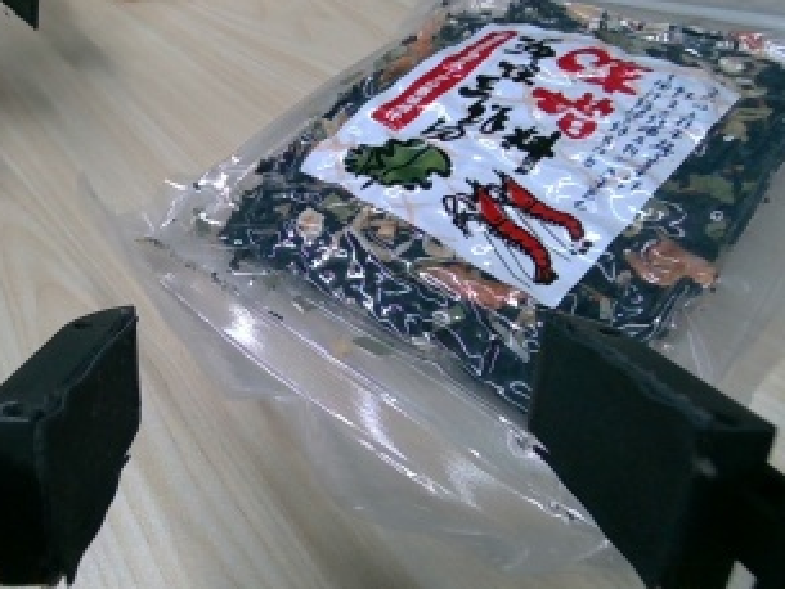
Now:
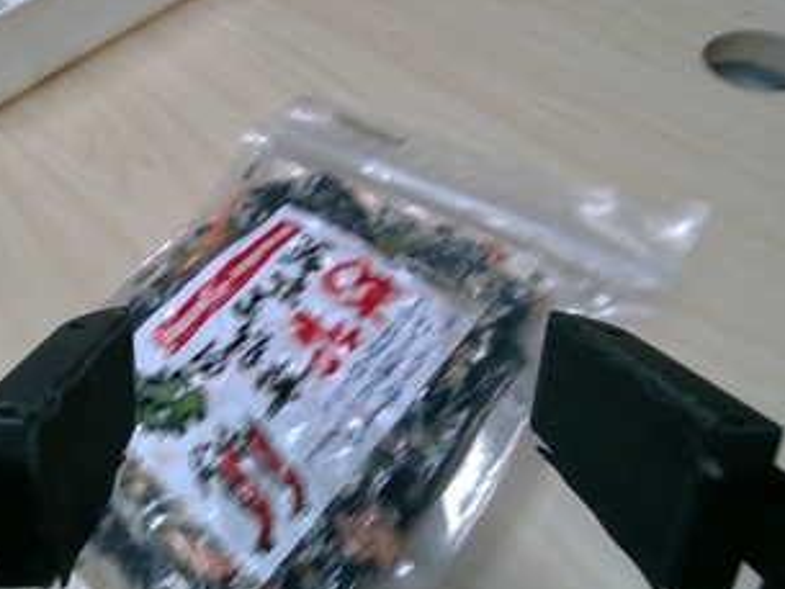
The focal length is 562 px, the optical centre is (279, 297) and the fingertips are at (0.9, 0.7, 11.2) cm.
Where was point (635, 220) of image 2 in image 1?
out of view
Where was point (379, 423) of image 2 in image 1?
[655, 172]
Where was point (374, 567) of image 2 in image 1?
[689, 287]
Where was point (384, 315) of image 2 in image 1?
[635, 87]
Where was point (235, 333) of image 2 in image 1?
[468, 108]
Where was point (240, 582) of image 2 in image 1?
[523, 309]
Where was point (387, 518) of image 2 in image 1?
[688, 250]
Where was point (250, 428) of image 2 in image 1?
[505, 180]
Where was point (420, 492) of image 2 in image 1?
[723, 227]
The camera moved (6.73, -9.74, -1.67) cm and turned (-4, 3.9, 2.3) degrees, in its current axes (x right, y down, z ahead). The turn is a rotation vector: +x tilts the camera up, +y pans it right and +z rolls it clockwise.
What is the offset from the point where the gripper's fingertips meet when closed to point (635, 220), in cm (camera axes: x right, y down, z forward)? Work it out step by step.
In image 1: out of view, so can't triangulate
Depth ≈ 23.2 cm
Right of the camera ≈ 14.9 cm
Down from the camera ≈ -3.2 cm
From the fingertips = (right, down, depth) - fingertips = (14.9, -3.2, 23.2) - (0.9, 0.7, 11.2) = (14.0, -3.9, 12.0) cm
Is that point where the fingertips would close? no
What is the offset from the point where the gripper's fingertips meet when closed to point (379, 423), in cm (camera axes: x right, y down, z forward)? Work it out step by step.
In image 1: (655, 172)
Lens distortion: small
Corrected for the turn = (655, 172) rotated by (4, -3.9, -2.3) degrees = (602, 122)
Parallax in y = 122 - 423 = -301 px
Pixels from centre = 122 - 297 = -175 px
Depth = (focal length × move down - pixels from centre × move ahead) / parallax = (562 × (-9.74) - (-175) × (-1.67)) / (-301) = (-5473.88 - 292.25) / (-301) = -5766.13 / (-301) = 19.2 cm
Right of the camera = (x - centre x) × depth / focal length = (379 - 279) × 19.2 / 562 = 3.4 cm
Down from the camera = (y - centre y) × depth / focal length = (423 - 297) × 19.2 / 562 = 4.3 cm
From the fingertips = (right, down, depth) - fingertips = (3.4, 4.3, 19.2) - (0.9, 0.7, 11.2) = (2.5, 3.6, 8.0) cm
Is that point where the fingertips would close? no
